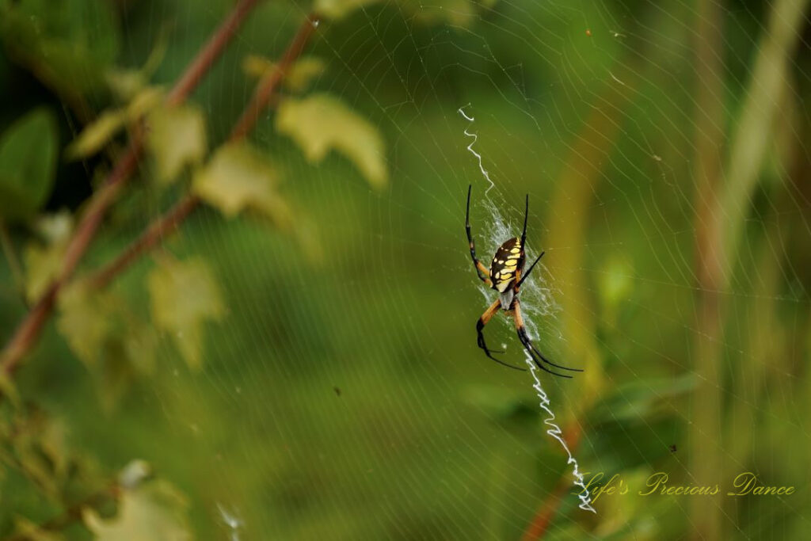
[request] how long is the yellow-green maple leaf at (333,133) actually, not in the image
I need it in centimeters. Tell me briefly.
[reply] Around 4.2 cm long.
[request] What does the spider at (507,290) measure across? I need it in centimeters. Answer in a sentence.
[reply] It's about 3.6 cm across.
